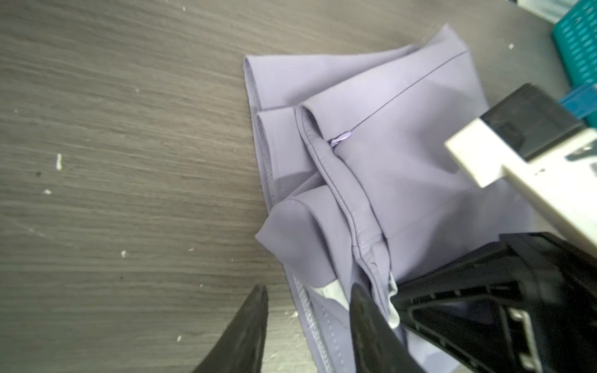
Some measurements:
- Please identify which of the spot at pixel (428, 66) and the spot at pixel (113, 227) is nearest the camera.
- the spot at pixel (113, 227)
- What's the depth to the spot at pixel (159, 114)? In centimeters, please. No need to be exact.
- about 15 centimeters
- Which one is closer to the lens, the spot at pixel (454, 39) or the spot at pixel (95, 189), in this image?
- the spot at pixel (95, 189)
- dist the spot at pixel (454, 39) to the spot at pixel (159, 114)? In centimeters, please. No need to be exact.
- about 25 centimeters
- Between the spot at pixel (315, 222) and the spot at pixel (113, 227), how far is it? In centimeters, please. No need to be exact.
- about 12 centimeters
